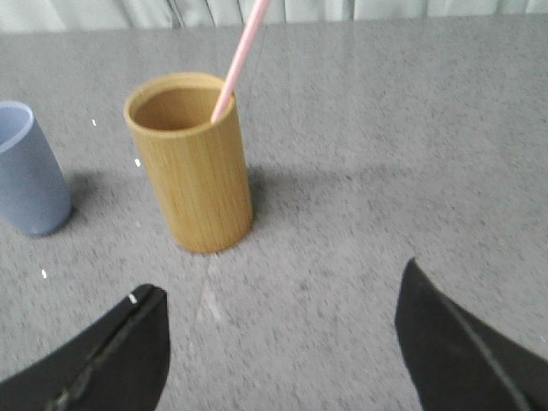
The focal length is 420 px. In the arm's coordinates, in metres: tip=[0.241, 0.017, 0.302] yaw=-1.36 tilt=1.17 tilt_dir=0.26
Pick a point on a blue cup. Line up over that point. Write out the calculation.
Blue cup: pixel (35, 199)
Going straight down, the gripper lands: below the picture
Offset right in the picture ≈ -0.230 m
Offset up in the picture ≈ 0.208 m
Picture right, in the arm's axes = (cos(yaw), sin(yaw)) = (cos(-1.36), sin(-1.36)) = (0.209, -0.978)
Picture up, in the arm's axes = (-sin(yaw), cos(yaw)) = (0.978, 0.209)
Move = offset right × picture right + offset up × picture up = -0.230 × (0.209, -0.978) + 0.208 × (0.978, 0.209) = (0.155, 0.268) m
Target = tip + move = (0.241, 0.017) + (0.155, 0.268) = (0.396, 0.285) m
Distance to move = √(0.155² + 0.268²) = 0.310 m
Lined up before moving (within 0.02 m)? 0.310 ≥ 0.02, so no
